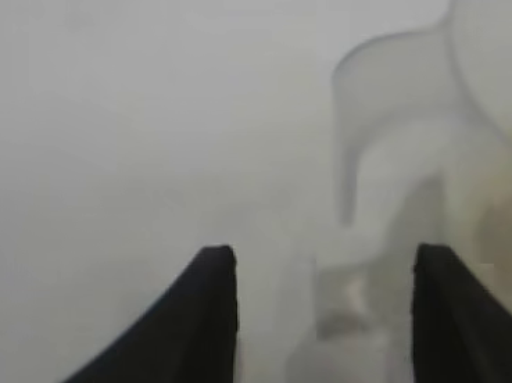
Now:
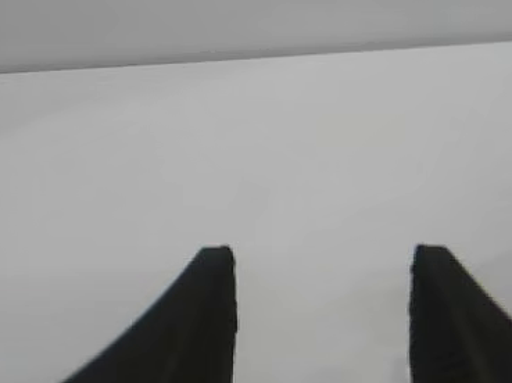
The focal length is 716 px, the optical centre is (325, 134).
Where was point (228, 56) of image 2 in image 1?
out of view
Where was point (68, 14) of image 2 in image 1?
out of view
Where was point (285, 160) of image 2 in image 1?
out of view
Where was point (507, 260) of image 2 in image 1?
out of view
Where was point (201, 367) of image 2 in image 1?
on the gripper
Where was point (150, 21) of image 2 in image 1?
out of view
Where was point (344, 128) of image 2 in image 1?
out of view
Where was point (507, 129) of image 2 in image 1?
out of view
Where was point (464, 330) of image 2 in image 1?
on the gripper
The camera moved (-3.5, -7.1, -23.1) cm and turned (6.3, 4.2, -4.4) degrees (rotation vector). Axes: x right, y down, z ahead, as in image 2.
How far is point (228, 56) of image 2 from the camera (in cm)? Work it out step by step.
Same point in image 1: out of view, so can't triangulate
Estimated depth ≈ 59.6 cm
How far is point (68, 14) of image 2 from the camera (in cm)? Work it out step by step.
Same point in image 1: out of view, so can't triangulate
Estimated depth ≈ 55.1 cm
